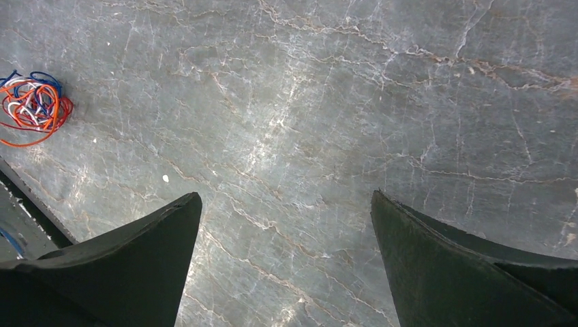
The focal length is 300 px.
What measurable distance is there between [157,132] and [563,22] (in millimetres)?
284

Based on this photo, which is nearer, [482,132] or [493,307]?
[493,307]

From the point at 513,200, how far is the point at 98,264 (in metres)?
0.20

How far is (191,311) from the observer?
0.28 metres

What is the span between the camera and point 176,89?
248 millimetres

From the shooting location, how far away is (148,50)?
254 millimetres

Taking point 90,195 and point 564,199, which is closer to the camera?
point 564,199

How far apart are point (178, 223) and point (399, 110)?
0.469 ft

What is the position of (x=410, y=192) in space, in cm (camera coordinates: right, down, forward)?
(7.9, 1.8, 18.8)

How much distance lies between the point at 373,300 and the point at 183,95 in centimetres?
21.8

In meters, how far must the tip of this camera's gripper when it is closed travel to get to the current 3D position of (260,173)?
0.08

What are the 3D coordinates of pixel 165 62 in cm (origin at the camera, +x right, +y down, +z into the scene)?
(-10.3, -8.6, 24.9)

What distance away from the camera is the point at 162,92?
0.26m

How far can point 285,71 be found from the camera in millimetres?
208

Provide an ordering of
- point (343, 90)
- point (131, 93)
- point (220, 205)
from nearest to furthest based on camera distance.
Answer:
point (343, 90) → point (220, 205) → point (131, 93)

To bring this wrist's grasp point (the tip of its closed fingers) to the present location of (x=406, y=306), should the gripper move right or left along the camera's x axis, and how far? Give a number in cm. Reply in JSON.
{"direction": "right", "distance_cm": 4.5}

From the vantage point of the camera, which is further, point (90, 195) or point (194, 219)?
point (90, 195)

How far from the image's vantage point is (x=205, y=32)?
9.03 inches

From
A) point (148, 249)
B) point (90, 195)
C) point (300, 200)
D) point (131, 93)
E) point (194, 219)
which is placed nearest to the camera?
point (148, 249)

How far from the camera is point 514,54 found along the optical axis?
0.16 metres

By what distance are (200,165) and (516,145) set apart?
220mm

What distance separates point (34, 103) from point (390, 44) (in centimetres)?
33.8

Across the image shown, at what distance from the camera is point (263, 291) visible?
244 millimetres

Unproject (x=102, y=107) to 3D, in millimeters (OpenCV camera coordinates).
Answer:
(-182, -56, 287)

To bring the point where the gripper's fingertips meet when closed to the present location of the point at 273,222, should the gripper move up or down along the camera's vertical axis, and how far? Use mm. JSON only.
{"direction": "down", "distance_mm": 28}

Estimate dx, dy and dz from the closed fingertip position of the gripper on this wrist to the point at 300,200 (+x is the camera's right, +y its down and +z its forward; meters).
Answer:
(0.011, 0.010, 0.069)

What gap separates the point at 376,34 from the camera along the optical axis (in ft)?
0.60
